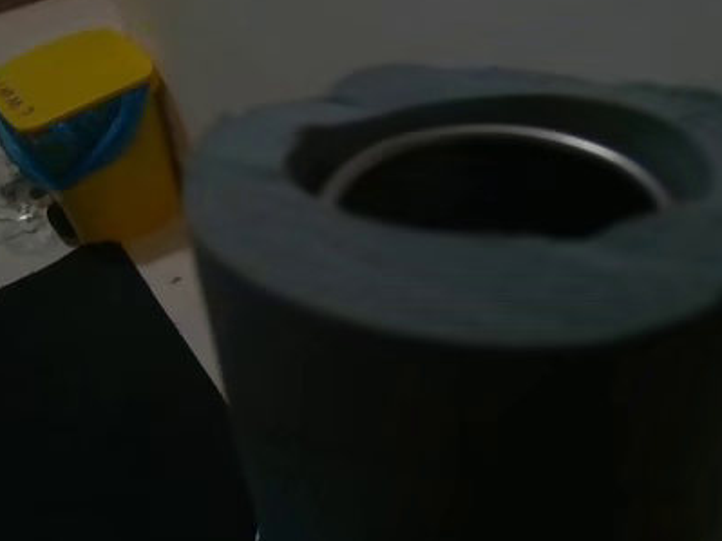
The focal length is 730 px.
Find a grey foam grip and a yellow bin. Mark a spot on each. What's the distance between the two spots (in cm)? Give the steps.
Grey foam grip: at (500, 431), depth ≈ 9.8 cm
Yellow bin: at (53, 91), depth ≈ 102.4 cm
Offset across the image ≈ 51.0 cm
Depth offset = 102.4 − 9.8 = 92.6 cm
Total distance = √(offset across the image² + depth offset²) = √(51.0² + 92.6²) = 105.7 cm
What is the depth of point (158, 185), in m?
1.141
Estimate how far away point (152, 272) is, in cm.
110.1
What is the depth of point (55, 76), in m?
1.050
